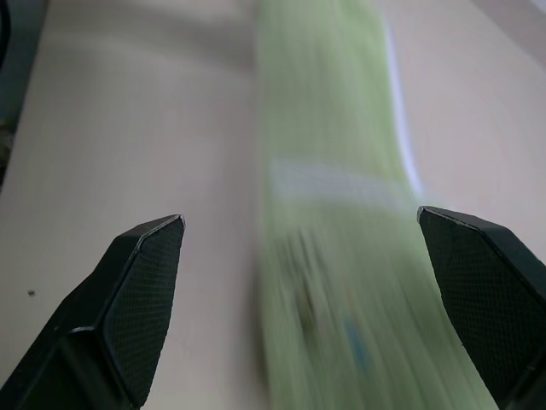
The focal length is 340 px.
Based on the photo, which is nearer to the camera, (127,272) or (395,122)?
(127,272)

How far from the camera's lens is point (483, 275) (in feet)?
0.24

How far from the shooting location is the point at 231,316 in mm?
152

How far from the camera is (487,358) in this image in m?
0.07

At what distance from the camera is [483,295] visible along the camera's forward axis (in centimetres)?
7.2

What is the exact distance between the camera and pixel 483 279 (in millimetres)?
72

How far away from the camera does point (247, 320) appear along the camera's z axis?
0.498ft

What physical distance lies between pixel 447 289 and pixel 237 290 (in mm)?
95

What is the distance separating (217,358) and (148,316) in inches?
3.09

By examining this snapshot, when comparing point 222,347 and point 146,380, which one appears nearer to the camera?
point 146,380

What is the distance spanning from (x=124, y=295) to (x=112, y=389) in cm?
1.8

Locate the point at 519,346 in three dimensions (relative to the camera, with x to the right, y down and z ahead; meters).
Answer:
(0.046, 0.026, 0.061)

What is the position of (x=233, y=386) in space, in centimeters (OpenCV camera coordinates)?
(-1.4, 7.3, 13.5)

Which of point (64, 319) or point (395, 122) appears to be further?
point (395, 122)

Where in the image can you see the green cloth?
(342,257)

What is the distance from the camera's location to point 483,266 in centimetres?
7.2

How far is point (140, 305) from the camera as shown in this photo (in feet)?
0.23
